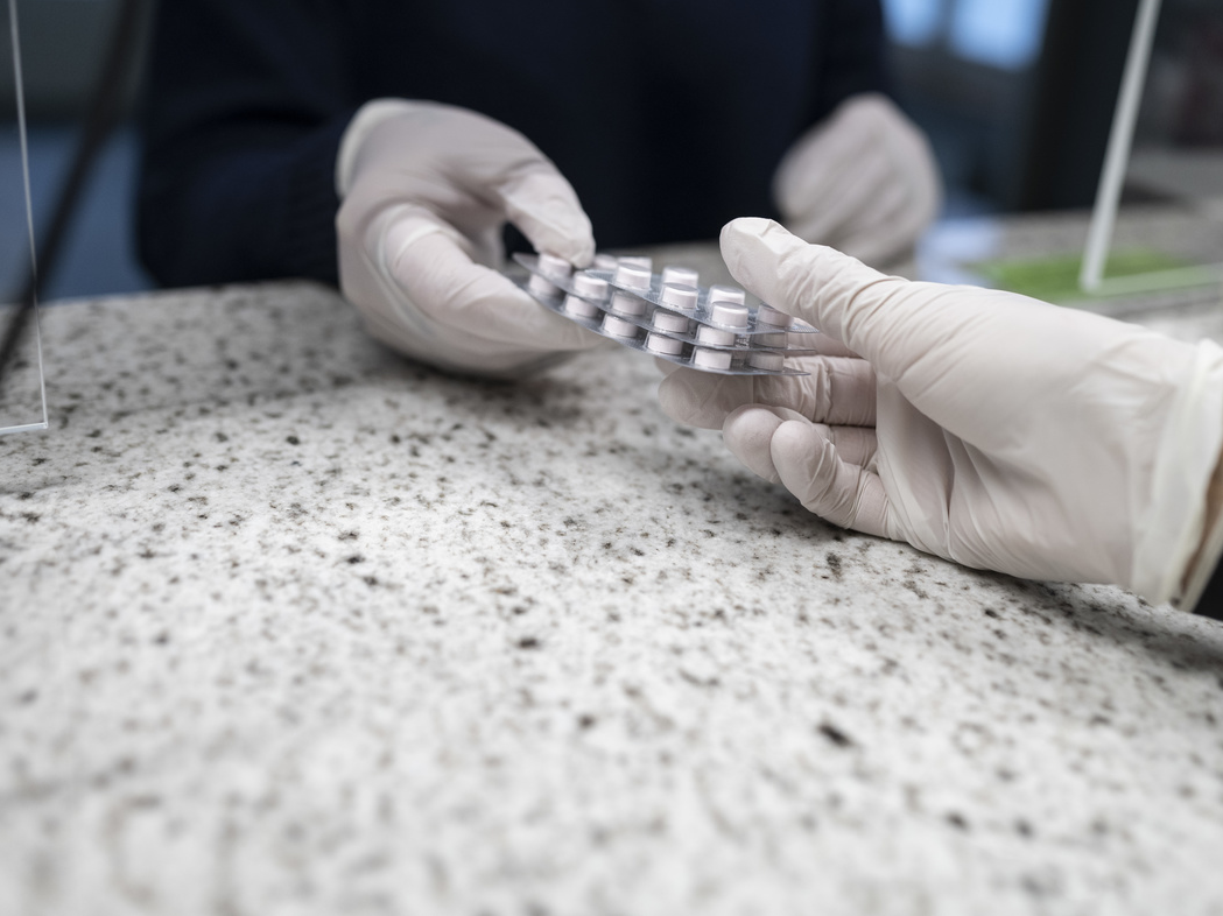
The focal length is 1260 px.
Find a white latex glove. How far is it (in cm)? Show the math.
Position in the image: (975, 417)
Opposite edges: (675, 373), (1207, 486)
Size in the image = √((1207 - 675)² + (486 - 373)²) = 544 px
Real size ≈ 15.8 cm
Depth = focal length · real size / size in the image = 1260 · 15.8 / 544 = 36.6 cm
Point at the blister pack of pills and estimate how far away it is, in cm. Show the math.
Position in the image: (668, 314)
Opposite edges: (514, 259), (808, 350)
Size in the image = √((808 - 514)² + (350 - 259)²) = 308 px
Real size ≈ 9.9 cm
Depth = focal length · real size / size in the image = 1260 · 9.9 / 308 = 40.5 cm
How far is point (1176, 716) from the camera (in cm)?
33.3
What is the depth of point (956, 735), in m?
0.317
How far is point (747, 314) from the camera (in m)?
0.400
